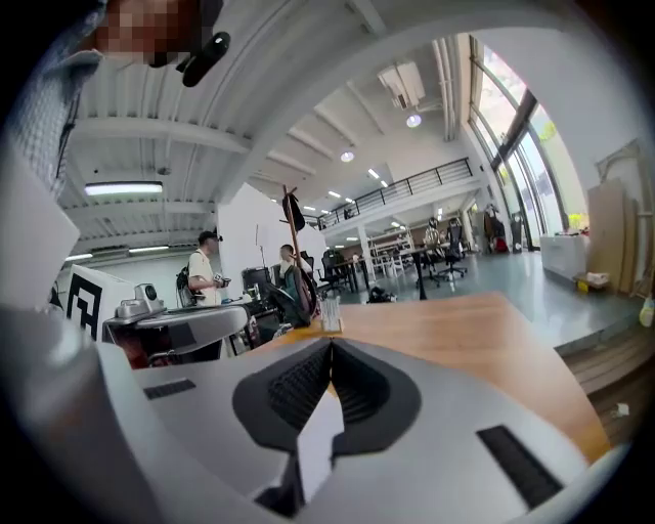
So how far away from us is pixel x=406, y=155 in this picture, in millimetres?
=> 4498 millimetres
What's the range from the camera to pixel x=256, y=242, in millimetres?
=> 2682 millimetres
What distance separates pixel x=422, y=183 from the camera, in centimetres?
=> 462.8 centimetres
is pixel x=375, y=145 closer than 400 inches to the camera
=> Yes
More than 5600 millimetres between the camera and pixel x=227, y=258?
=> No
